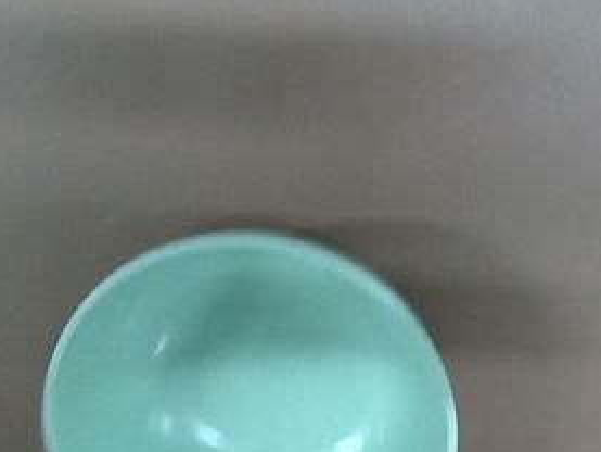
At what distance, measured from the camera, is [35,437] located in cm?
34.7

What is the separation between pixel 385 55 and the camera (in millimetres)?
289

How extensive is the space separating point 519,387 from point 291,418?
0.285 feet

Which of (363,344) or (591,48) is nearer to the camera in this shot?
(591,48)

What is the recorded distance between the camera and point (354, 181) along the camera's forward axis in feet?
0.993

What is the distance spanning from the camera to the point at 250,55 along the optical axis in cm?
29.8

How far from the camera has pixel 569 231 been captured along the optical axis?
293 mm

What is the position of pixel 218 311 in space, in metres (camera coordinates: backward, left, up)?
(-0.316, 0.029, -0.031)

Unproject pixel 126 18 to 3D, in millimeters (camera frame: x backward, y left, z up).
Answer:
(-302, 58, 71)

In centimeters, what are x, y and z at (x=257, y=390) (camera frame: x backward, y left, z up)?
(-32.2, 1.5, -6.1)

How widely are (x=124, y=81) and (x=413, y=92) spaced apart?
0.101 m

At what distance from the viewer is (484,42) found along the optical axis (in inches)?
11.10

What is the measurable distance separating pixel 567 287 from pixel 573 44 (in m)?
0.088

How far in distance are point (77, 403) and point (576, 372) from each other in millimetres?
181

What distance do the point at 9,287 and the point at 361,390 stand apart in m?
0.136

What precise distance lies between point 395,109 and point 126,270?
0.105m

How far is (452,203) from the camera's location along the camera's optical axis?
29.8 centimetres

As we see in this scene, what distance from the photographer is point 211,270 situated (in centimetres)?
30.4

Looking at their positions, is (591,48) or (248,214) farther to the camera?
(248,214)

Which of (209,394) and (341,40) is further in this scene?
(209,394)

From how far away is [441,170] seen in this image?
0.296 meters
